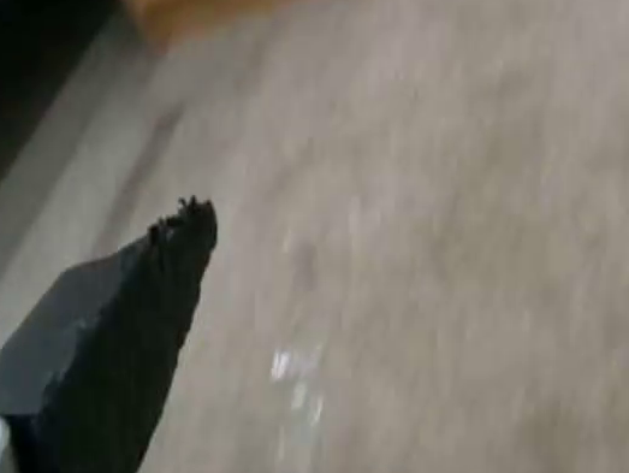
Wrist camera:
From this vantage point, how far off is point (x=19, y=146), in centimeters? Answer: around 101.2 centimeters
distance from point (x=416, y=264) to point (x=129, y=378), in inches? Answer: around 14.6 inches
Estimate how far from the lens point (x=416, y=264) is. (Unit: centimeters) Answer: around 45.0 centimeters
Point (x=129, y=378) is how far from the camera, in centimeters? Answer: around 9.7 centimeters
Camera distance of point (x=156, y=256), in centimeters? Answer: around 10.7 centimeters
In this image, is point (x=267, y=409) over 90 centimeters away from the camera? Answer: nope
